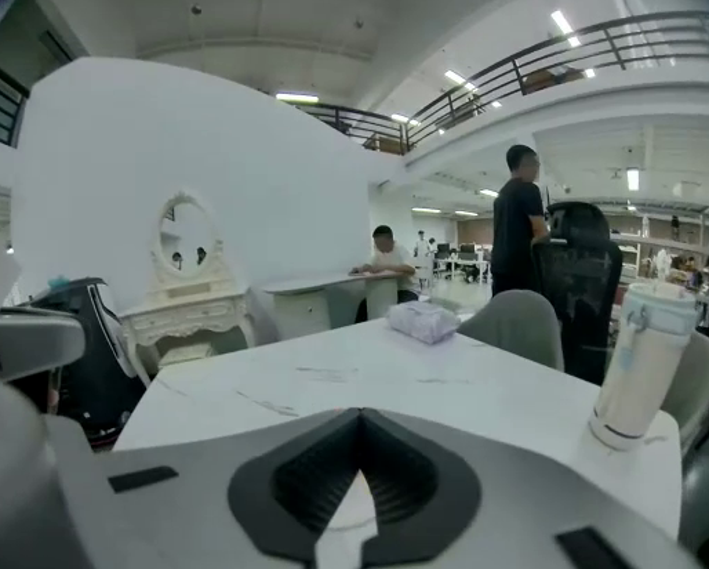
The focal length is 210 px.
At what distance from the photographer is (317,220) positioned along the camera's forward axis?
1985mm

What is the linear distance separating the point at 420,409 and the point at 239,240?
1.927 m

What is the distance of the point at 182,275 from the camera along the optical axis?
1501 millimetres

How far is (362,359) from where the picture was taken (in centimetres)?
41.7

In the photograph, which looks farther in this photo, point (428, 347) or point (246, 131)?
point (246, 131)

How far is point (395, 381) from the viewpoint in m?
0.331

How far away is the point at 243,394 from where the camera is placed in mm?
314

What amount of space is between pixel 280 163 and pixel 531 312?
214.1 cm

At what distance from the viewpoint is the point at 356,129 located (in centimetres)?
379.1

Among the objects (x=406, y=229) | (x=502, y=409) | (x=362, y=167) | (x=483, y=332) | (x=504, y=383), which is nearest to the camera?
(x=502, y=409)

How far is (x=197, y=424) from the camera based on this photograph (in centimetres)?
23.2

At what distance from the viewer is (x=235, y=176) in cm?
163.7

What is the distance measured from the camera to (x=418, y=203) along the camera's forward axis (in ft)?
17.726

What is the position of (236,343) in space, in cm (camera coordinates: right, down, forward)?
(-100.7, 48.2, 159.9)

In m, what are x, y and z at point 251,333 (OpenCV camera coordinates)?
(-0.778, 0.358, 1.458)

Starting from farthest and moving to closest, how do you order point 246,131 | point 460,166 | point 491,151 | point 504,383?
point 460,166, point 491,151, point 246,131, point 504,383

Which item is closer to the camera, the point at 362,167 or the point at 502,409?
the point at 502,409

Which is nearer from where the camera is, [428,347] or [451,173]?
[428,347]

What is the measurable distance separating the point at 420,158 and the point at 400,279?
3092 millimetres

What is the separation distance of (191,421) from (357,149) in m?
2.545

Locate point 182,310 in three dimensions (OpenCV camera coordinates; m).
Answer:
(-1.217, 0.155, 1.238)

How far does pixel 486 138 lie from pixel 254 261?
3.431 metres

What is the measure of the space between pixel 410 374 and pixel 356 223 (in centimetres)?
200.9
